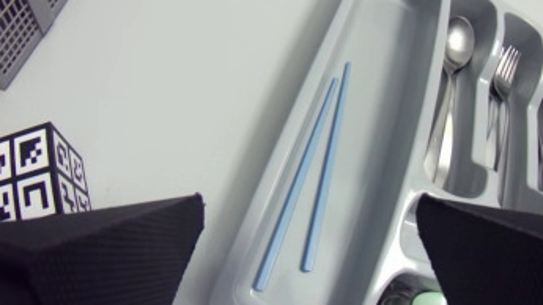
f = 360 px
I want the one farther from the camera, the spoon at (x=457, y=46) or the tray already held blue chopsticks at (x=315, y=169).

spoon

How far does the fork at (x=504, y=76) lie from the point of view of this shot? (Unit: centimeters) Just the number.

31.3

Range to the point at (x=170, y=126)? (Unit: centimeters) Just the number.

26.1

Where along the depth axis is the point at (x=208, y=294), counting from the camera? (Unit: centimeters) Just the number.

22.0

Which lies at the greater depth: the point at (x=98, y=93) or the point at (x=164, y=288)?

point at (x=98, y=93)

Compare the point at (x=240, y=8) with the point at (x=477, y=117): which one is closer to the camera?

point at (x=477, y=117)

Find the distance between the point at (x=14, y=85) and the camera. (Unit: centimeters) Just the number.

25.3

